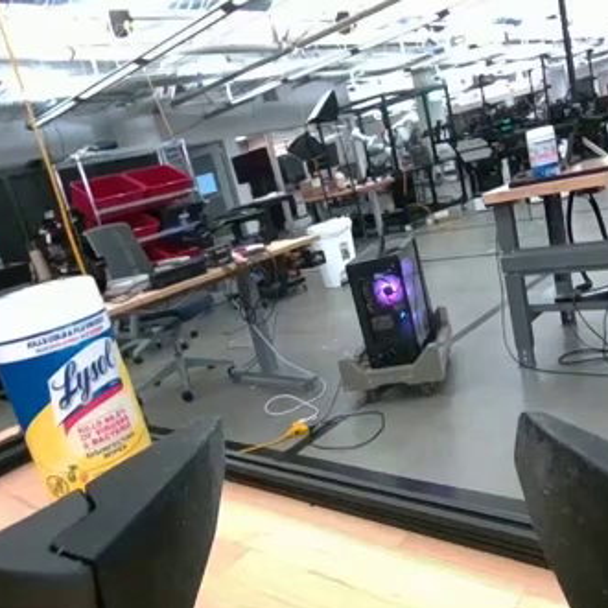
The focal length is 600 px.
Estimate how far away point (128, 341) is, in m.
3.613
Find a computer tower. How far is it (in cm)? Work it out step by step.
Position in the image: (387, 284)
Endpoints: (381, 257), (406, 363)
Size in pixels = sqrt((406 - 381)^2 + (363 - 257)^2) = 109 px
Actual size: about 47.1 cm
Distance = focal length * actual size / size in pixels = 600 * 47.1 / 109 = 259.3 cm
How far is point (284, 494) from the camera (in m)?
0.504
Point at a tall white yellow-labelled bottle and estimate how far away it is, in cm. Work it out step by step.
Position in the image: (46, 328)
Endpoints: (11, 402), (119, 360)
Size in pixels = sqrt((119 - 11)^2 + (402 - 360)^2) = 116 px
Actual size: about 9.7 cm
Distance = focal length * actual size / size in pixels = 600 * 9.7 / 116 = 50.2 cm
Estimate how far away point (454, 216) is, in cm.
491.0
